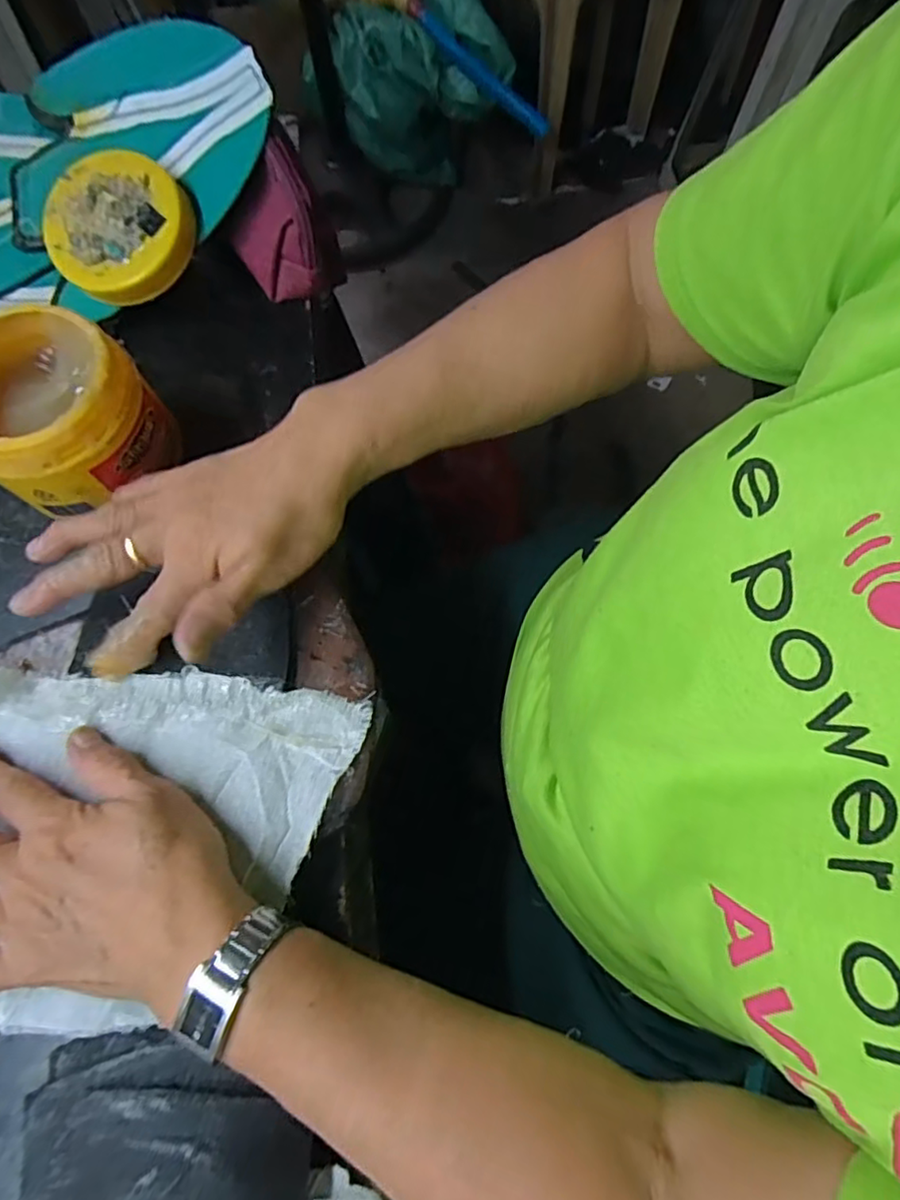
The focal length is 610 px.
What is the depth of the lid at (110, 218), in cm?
39.3
